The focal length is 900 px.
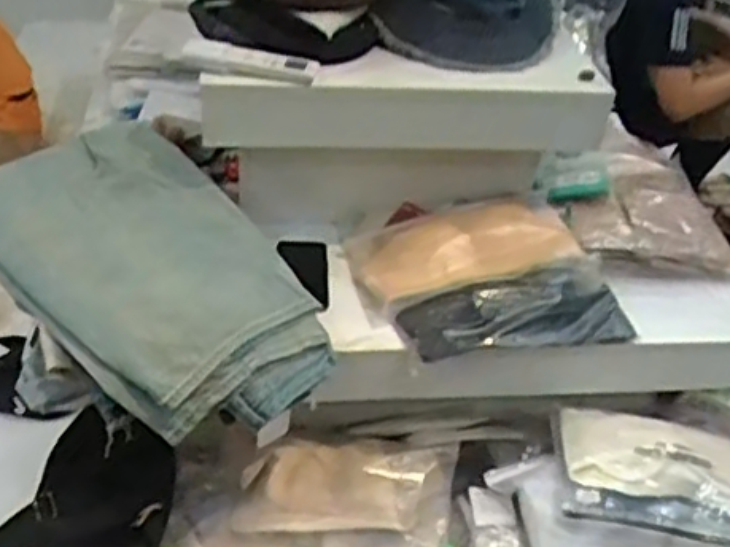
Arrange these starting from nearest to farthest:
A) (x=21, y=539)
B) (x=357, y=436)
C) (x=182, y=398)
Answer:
(x=182, y=398) → (x=21, y=539) → (x=357, y=436)

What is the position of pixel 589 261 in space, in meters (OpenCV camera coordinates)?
(0.340, -0.018, 1.358)

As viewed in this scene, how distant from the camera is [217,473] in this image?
4.510ft

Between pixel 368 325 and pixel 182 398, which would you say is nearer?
pixel 182 398

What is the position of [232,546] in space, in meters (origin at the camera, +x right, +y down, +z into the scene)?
(-0.189, 0.391, 1.280)

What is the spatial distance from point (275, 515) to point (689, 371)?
0.648 meters

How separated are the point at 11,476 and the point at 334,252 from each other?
1.961 ft

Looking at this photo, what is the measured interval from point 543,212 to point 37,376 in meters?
0.765

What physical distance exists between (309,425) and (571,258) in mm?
471

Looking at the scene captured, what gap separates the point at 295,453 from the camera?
1333 mm

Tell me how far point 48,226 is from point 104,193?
0.096 m

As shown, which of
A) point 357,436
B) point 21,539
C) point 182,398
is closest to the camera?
point 182,398

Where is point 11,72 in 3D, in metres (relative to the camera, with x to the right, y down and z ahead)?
(-0.766, -0.436, 1.938)

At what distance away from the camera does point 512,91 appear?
1412 millimetres

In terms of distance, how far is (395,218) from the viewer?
1403 mm

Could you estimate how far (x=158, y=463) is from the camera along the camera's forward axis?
130.7 centimetres

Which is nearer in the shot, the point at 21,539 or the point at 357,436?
the point at 21,539

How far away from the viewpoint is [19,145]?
198.5 centimetres

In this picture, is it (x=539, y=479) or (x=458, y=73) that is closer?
(x=539, y=479)

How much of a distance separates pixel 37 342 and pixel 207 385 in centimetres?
24.3

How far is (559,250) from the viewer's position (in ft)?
4.445

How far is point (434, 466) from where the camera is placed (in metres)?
1.325

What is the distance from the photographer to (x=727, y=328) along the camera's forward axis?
1.419 meters
